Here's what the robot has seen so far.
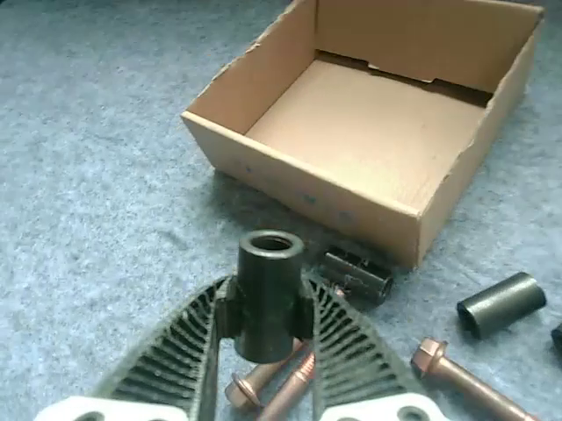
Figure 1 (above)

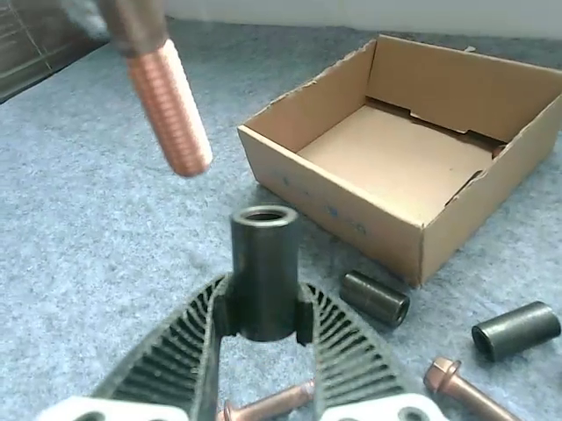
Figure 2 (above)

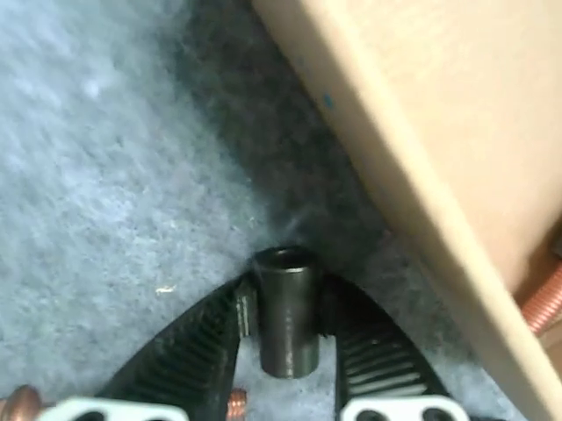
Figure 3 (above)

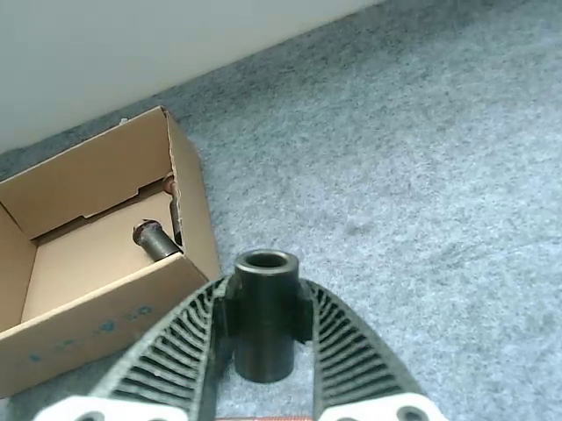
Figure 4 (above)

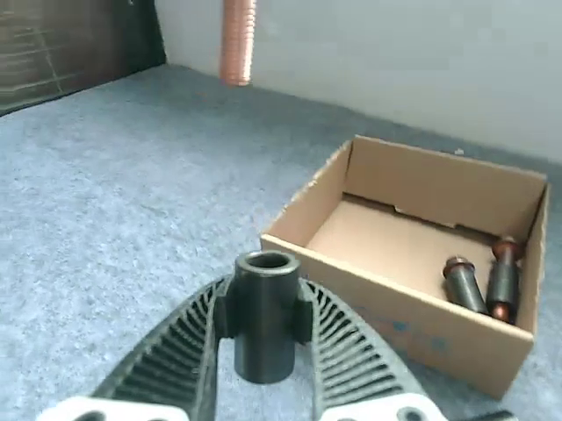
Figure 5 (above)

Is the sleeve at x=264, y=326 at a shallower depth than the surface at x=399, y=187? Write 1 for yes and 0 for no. 1
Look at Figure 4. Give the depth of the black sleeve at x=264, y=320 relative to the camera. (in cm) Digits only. 10.4
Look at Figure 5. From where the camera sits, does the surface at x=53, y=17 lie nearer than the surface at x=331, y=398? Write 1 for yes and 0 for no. 0
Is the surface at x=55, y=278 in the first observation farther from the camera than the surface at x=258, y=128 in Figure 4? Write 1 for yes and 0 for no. 0
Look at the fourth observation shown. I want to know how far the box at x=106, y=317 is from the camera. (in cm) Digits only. 21.4
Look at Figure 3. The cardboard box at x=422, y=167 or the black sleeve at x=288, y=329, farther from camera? black sleeve
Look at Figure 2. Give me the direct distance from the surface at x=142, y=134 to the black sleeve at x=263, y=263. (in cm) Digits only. 35.2
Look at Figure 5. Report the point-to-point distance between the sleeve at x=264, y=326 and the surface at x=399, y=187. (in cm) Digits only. 25.4
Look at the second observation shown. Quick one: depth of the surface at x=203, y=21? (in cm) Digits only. 62.3
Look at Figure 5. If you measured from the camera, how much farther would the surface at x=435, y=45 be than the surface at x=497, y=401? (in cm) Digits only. 21.4
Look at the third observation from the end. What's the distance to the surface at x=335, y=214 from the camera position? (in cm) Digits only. 10.8
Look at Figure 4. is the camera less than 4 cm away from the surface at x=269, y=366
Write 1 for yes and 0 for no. 0
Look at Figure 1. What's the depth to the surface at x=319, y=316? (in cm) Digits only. 10.5
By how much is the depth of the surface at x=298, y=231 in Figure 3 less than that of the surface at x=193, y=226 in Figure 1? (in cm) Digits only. 14.7
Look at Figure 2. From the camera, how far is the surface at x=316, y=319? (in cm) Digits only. 10.5
